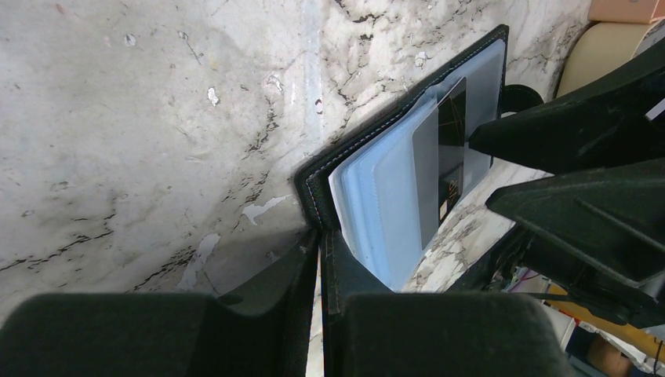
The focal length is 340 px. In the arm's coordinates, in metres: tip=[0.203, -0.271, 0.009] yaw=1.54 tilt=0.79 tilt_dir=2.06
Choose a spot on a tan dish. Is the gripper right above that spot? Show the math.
Tan dish: pixel (601, 51)
Where the gripper would land: (314, 232)
Gap right in the picture: about 0.283 m
Gap up in the picture: about 0.056 m
Picture right, in the arm's axes = (cos(yaw), sin(yaw)) = (cos(1.54), sin(1.54)) = (0.031, 1.000)
Picture up, in the arm's axes = (-sin(yaw), cos(yaw)) = (-1.000, 0.031)
Move = gap right * picture right + gap up * picture up = 0.283 * (0.031, 1.000) + 0.056 * (-1.000, 0.031) = (-0.047, 0.285) m
Goal = tip + move = (0.203, -0.271) + (-0.047, 0.285) = (0.156, 0.014) m
Length of the move = sqrt((-0.047)^2 + 0.285^2) = 0.289 m
Lined up (within 0.02 m)? 0.289 >= 0.02, so no
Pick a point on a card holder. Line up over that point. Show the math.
Card holder: pixel (384, 204)
Where the gripper would land: (314, 232)
Gap right in the picture: about 0.029 m
Gap up in the picture: about 0.010 m
Picture right, in the arm's axes = (cos(yaw), sin(yaw)) = (cos(1.54), sin(1.54)) = (0.031, 1.000)
Picture up, in the arm's axes = (-sin(yaw), cos(yaw)) = (-1.000, 0.031)
Move = gap right * picture right + gap up * picture up = 0.029 * (0.031, 1.000) + 0.010 * (-1.000, 0.031) = (-0.009, 0.029) m
Goal = tip + move = (0.203, -0.271) + (-0.009, 0.029) = (0.194, -0.242) m
Length of the move = sqrt((-0.009)^2 + 0.029^2) = 0.030 m
Lined up to begin with (within 0.02 m)? 0.030 >= 0.02, so no
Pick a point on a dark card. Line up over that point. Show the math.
Dark card: pixel (452, 150)
Where the gripper would land: (314, 232)
Gap right in the picture: about 0.089 m
Gap up in the picture: about 0.018 m
Picture right, in the arm's axes = (cos(yaw), sin(yaw)) = (cos(1.54), sin(1.54)) = (0.031, 1.000)
Picture up, in the arm's axes = (-sin(yaw), cos(yaw)) = (-1.000, 0.031)
Move = gap right * picture right + gap up * picture up = 0.089 * (0.031, 1.000) + 0.018 * (-1.000, 0.031) = (-0.015, 0.090) m
Goal = tip + move = (0.203, -0.271) + (-0.015, 0.090) = (0.188, -0.181) m
Length of the move = sqrt((-0.015)^2 + 0.090^2) = 0.091 m
Lined up to begin with (within 0.02 m)? 0.091 >= 0.02, so no
